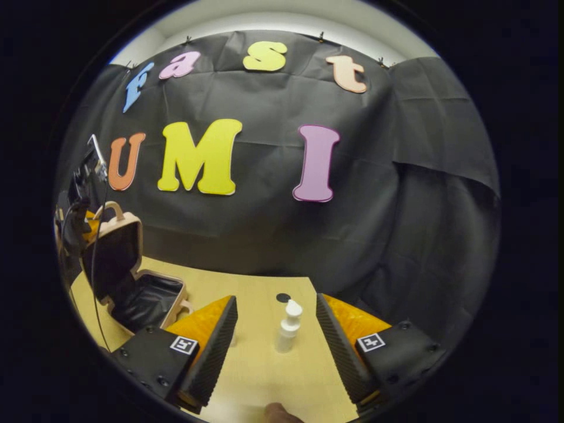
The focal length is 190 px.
From where the picture was taken, the point at 347,116 is about 66 cm away.
From the lens, the point at 155,180 is about 67 cm away.
The Euclidean distance from the point at 416,202 to the point at 155,180 measures 113 cm.
From the viewpoint of this photo, the point at 260,218 is 70 cm away.
Seen from the camera, the point at 275,140 lies at a depth of 65 cm.
The estimated depth of the point at 403,106 from the camera is 70 cm.
